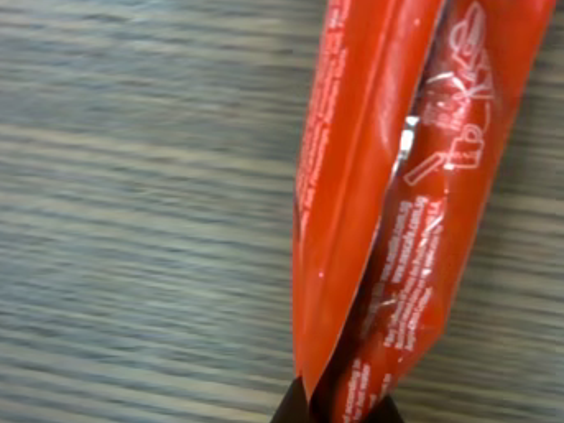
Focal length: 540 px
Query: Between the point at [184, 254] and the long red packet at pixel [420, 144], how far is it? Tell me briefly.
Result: Looks like 4.8 cm.
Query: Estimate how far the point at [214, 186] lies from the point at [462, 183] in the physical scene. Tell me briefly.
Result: ~4.1 cm
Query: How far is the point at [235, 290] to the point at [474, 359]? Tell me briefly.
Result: I get 4.3 cm.
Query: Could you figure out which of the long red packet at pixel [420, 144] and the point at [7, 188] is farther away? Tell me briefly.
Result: The point at [7, 188], by depth.
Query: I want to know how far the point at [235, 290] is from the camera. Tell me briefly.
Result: Looks like 9.5 cm.
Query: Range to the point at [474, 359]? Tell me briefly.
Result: Looks like 8.8 cm.
